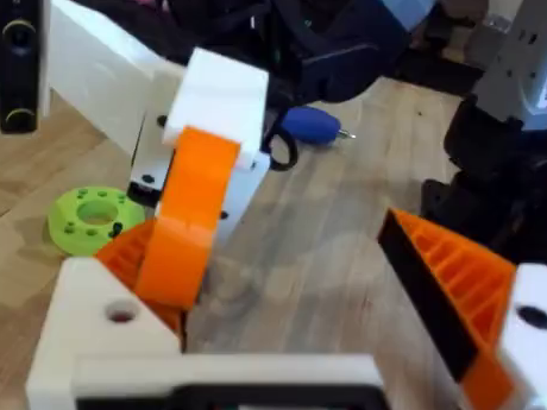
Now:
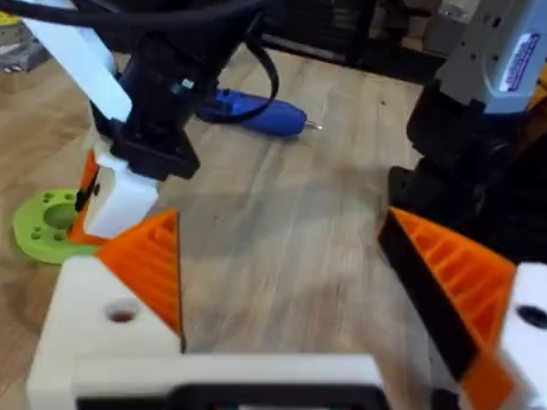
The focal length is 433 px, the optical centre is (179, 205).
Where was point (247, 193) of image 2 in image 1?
[276, 200]
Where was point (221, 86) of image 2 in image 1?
hidden
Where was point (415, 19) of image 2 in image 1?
[458, 30]
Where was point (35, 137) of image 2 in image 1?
[70, 134]
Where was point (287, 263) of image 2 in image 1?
[313, 271]
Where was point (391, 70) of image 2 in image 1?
[430, 81]
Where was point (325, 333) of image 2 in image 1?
[349, 344]
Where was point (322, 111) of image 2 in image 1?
[356, 120]
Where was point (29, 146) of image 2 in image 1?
[64, 143]
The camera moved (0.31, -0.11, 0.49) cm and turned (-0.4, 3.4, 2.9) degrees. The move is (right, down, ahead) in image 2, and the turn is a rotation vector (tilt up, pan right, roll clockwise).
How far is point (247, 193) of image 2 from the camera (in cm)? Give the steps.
In image 1: (276, 200)
Lens distortion: small
Corrected for the turn = (276, 200) rotated by (0.4, -3.4, -2.9) degrees = (249, 193)
Disparity in x = 249 - 247 = 2 px, too small to triangulate
Estimated depth ≈ 49.0 cm
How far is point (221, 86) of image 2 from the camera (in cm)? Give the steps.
In image 1: hidden, so can't triangulate
Estimated depth ≈ 72.6 cm
